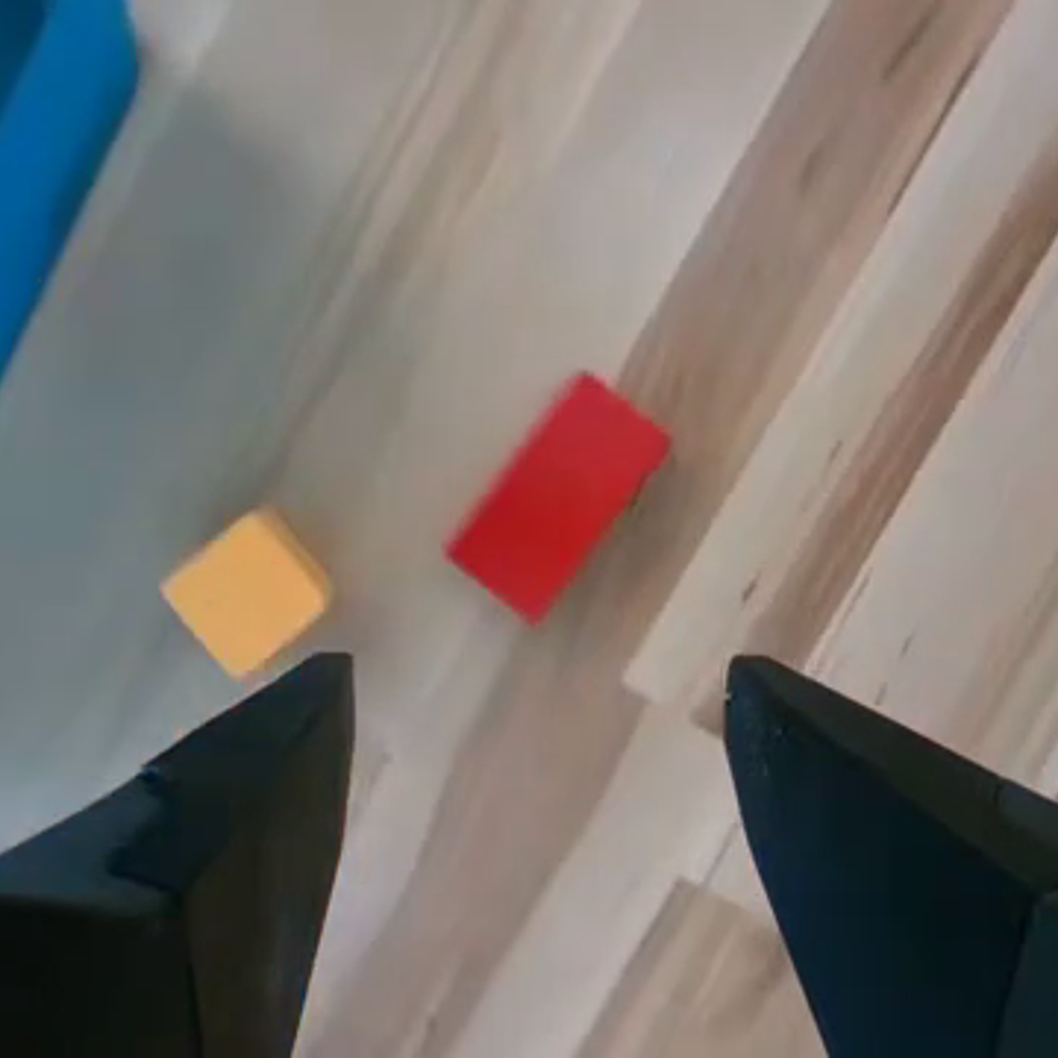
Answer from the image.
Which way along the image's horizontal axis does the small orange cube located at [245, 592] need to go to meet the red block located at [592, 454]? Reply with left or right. Right
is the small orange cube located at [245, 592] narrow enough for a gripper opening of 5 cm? Yep
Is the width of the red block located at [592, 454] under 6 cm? Yep
